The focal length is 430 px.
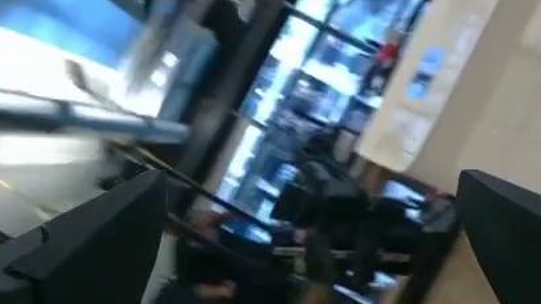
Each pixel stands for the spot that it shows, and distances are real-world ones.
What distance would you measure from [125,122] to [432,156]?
4.178 m

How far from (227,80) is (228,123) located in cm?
47.2

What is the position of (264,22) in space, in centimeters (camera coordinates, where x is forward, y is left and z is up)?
(467.7, 6.3, 142.7)

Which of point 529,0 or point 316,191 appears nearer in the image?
point 529,0

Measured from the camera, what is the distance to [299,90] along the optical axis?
459.9 centimetres

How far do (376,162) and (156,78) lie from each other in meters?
4.369

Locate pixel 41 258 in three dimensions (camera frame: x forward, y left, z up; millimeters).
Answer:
(65, 33, -15)

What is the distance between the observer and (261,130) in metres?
4.664

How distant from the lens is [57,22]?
3664mm

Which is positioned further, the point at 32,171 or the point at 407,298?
the point at 32,171

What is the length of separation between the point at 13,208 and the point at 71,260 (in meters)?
4.026

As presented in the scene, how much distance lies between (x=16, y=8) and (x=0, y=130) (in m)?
0.963

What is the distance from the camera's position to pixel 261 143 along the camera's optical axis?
4.663 meters

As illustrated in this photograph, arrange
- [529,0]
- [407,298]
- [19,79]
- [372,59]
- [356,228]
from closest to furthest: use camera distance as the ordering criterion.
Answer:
[529,0]
[356,228]
[407,298]
[19,79]
[372,59]

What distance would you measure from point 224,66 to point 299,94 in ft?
2.929

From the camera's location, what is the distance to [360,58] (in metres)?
4.474

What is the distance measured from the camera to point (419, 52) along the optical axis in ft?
1.982

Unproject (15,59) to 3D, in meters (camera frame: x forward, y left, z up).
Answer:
(3.431, 2.018, 0.736)

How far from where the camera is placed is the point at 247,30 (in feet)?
15.462

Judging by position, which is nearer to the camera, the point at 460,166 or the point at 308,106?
the point at 460,166

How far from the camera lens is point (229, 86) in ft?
15.565

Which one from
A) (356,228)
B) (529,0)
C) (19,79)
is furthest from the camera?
(19,79)

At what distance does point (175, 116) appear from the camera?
479.2 centimetres
